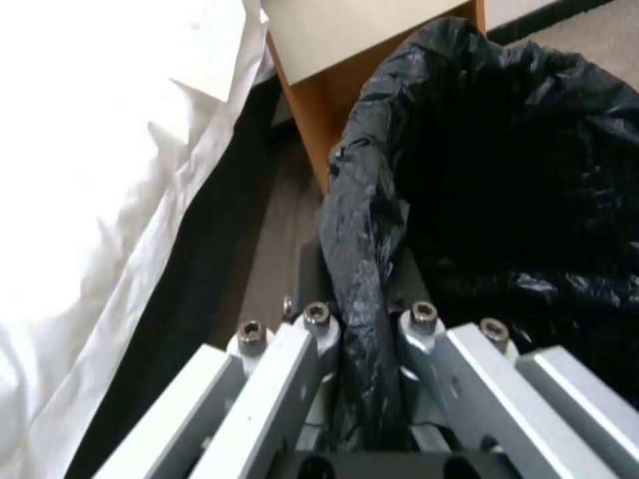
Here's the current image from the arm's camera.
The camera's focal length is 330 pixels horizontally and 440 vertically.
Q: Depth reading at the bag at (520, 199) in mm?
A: Approx. 198 mm
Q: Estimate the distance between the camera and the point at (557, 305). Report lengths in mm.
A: Approx. 209 mm
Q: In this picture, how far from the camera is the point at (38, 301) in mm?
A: Approx. 253 mm
